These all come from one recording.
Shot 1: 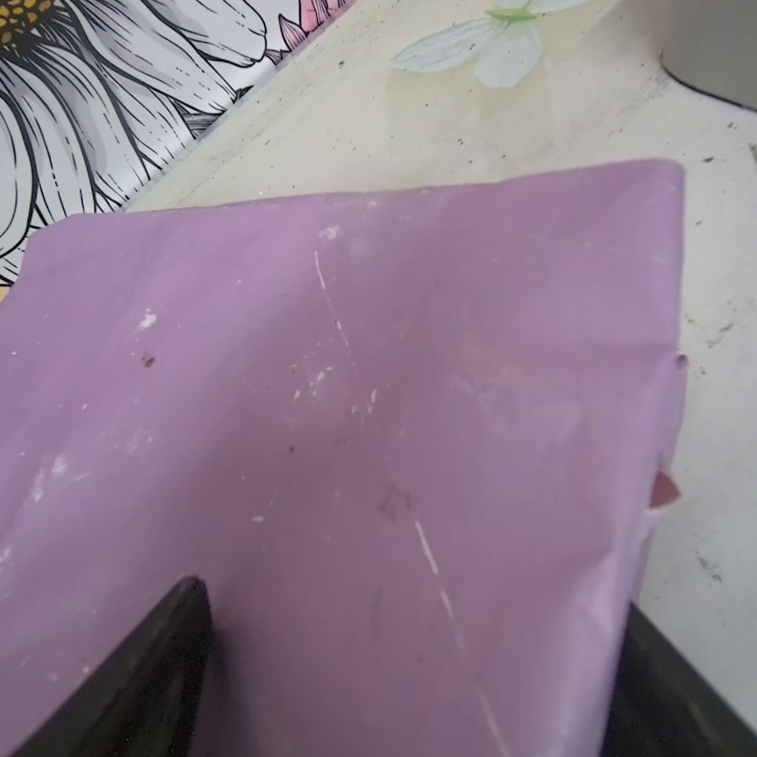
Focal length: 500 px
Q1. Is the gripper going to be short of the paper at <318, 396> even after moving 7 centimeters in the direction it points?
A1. nope

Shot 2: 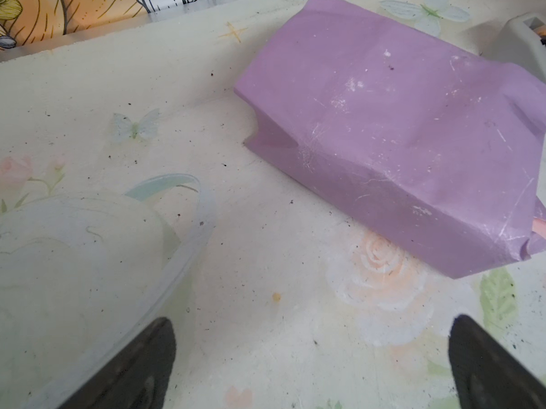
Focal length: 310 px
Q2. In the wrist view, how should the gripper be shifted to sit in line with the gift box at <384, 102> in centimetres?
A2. right 5 centimeters / up 3 centimeters

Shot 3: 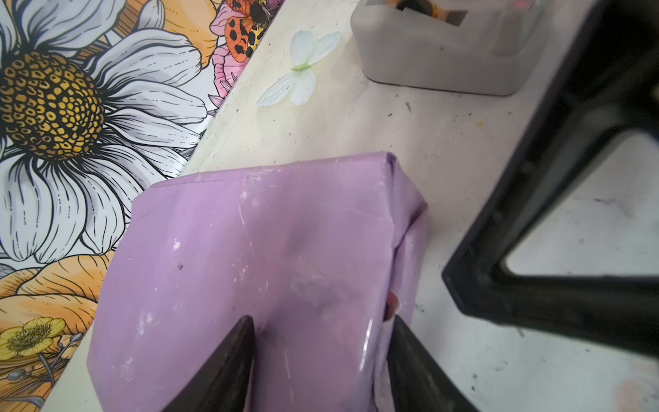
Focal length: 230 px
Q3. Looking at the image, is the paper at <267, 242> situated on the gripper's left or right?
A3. left

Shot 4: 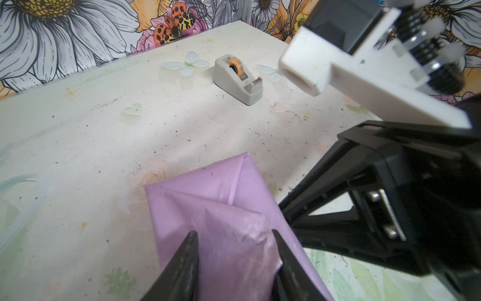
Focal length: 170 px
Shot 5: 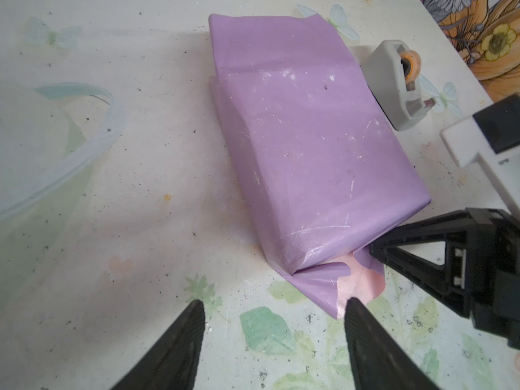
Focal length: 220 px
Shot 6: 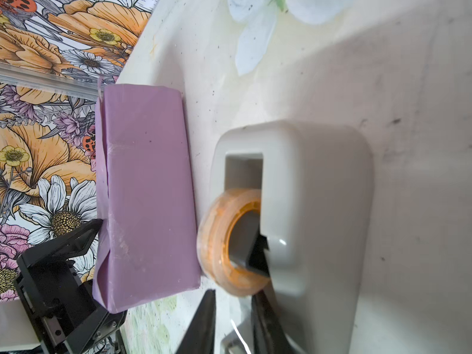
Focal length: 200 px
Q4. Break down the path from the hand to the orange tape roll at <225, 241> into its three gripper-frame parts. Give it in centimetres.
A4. left 0 centimeters / up 3 centimeters / back 0 centimeters

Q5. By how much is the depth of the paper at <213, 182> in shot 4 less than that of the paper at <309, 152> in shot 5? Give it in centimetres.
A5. 4 centimeters

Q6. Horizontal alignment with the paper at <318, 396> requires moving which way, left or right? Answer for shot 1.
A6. left

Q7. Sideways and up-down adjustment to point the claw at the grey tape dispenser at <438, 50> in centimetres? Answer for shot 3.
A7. right 8 centimeters / up 10 centimeters

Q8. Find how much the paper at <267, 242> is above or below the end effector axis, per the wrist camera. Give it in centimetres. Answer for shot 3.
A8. up 3 centimeters

